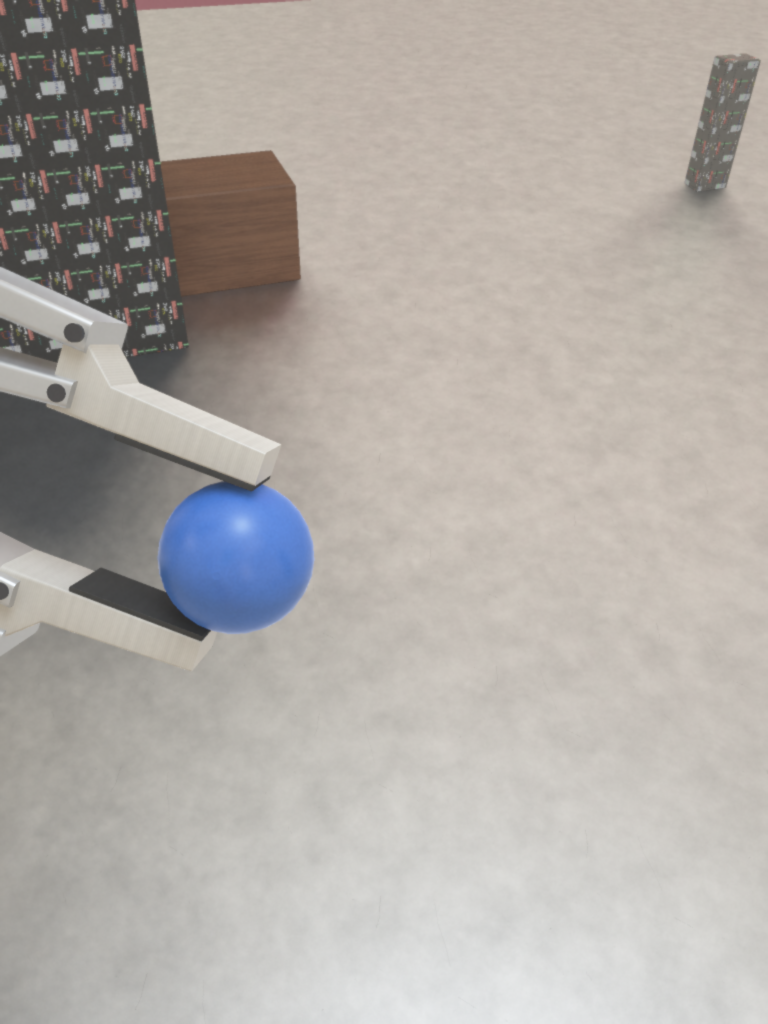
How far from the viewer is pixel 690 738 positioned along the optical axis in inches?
47.16

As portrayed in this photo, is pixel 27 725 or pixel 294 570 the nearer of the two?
pixel 294 570

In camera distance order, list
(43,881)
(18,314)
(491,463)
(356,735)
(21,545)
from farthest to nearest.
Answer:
(491,463)
(356,735)
(43,881)
(21,545)
(18,314)

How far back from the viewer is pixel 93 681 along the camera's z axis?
125.8 cm

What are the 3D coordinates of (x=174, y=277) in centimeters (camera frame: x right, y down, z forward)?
(-44.1, -49.3, 183.4)

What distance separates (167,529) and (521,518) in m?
1.351

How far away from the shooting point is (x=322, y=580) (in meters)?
1.415

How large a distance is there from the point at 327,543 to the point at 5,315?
1277 millimetres

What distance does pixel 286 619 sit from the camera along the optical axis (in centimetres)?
135.1

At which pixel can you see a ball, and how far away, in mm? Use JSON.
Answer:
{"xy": [235, 557], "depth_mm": 206}

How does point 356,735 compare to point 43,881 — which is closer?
point 43,881

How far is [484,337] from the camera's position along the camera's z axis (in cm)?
200.2

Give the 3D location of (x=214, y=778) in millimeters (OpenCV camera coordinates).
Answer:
(-222, 349, 1143)

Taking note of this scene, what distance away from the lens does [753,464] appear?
65.31 inches

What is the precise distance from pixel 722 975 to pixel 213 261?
1.772 m

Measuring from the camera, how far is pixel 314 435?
1.711m

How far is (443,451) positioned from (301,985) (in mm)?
984

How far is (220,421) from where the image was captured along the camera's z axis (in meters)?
0.225
